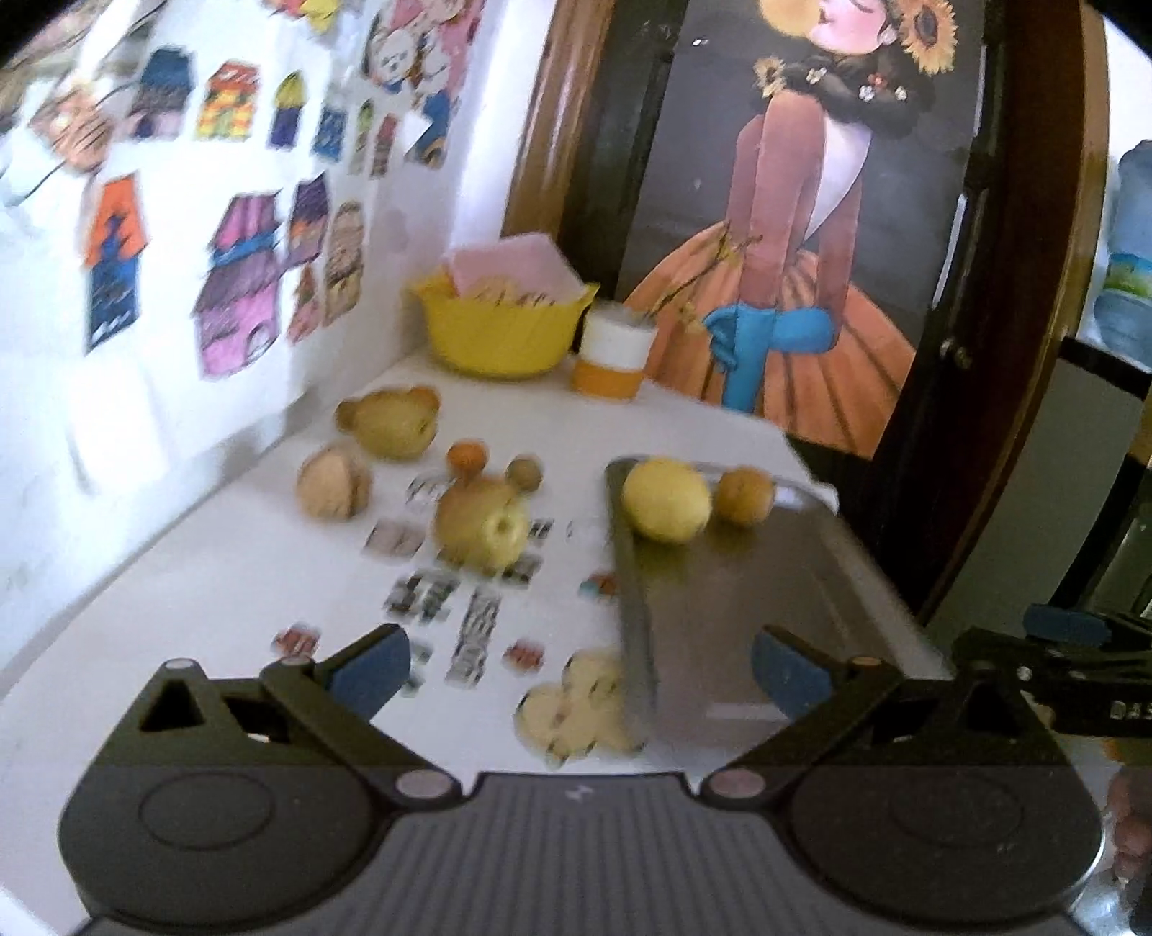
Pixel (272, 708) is one hundred five millimetres above the tabletop.
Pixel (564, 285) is one hundred fifteen millimetres above the tabletop.
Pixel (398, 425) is thirty-two millimetres above the tabletop.
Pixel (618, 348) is sixty-seven millimetres above the tabletop.
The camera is one hundred eighty-seven millimetres above the tabletop.
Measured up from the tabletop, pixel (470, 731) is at zero millimetres.
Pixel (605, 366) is forty-three millimetres above the tabletop.
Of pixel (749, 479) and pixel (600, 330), pixel (749, 479) is lower.
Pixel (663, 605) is zero millimetres above the tabletop.
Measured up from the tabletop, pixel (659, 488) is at forty millimetres.
